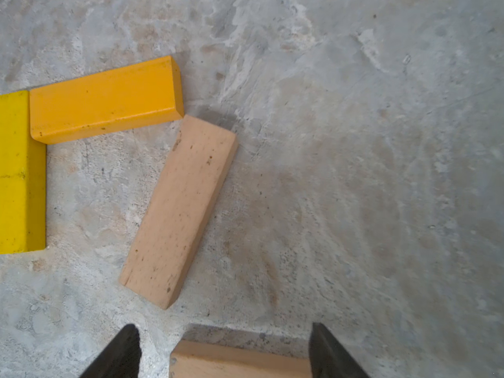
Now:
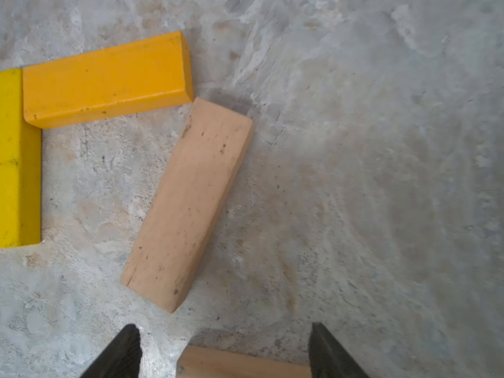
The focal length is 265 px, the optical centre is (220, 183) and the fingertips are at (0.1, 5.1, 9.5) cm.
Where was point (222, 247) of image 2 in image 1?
[211, 249]
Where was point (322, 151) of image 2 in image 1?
[299, 160]
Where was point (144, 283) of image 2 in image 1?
[140, 283]
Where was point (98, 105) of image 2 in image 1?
[98, 122]
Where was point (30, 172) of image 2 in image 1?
[36, 184]
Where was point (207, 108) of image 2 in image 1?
[195, 124]
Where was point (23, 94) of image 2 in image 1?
[30, 113]
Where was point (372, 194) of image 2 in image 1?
[345, 198]
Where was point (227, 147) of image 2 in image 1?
[213, 159]
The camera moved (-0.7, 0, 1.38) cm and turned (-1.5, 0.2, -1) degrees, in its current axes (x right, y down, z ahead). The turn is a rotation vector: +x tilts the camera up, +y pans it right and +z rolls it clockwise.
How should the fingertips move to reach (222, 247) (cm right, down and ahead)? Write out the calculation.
Match in image 1: (211, 249)
Lens distortion: small
With the camera's turn undone = (211, 249) rotated by (1.5, -0.2, 1) degrees = (209, 242)
Parallax in x = 209 - 222 = -13 px
Pixels from centre = 209 - 220 = -11 px
Depth = (focal length × move right - pixels from centre × move ahead) / parallax = (265 × (-0.7) - (-11) × 1.38) / (-13) = (-185.5 - (-15.18)) / (-13) = -170.32 / (-13) = 13.1 cm
Right of the camera ≈ 0.1 cm
Down from the camera ≈ 3.0 cm
Offset = (right, down, depth) - fingertips = (0.1, 3.0, 13.1) - (0.1, 5.1, 9.5) = (0.0, -2.1, 3.6) cm
Would the fingertips close on that exact spot? no
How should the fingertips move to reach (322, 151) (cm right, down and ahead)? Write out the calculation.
Match in image 1: (299, 160)
Lens distortion: small
With the camera's turn undone = (299, 160) rotated by (1.5, -0.2, 1) degrees = (299, 154)
Parallax in x = 299 - 322 = -23 px
Pixels from centre = 299 - 220 = 79 px
Depth = (focal length × move right - pixels from centre × move ahead) / parallax = (265 × (-0.7) - 79 × 1.38) / (-23) = (-185.5 - 109.02) / (-23) = -294.52 / (-23) = 12.8 cm
Right of the camera = (x - centre x) × depth / focal length = (322 - 220) × 12.8 / 265 = 4.9 cm
Down from the camera = (y - centre y) × depth / focal length = (151 - 183) × 12.8 / 265 = -1.5 cm
Offset = (right, down, depth) - fingertips = (4.9, -1.5, 12.8) - (0.1, 5.1, 9.5) = (4.8, -6.6, 3.3) cm
Would the fingertips close on that exact spot? no
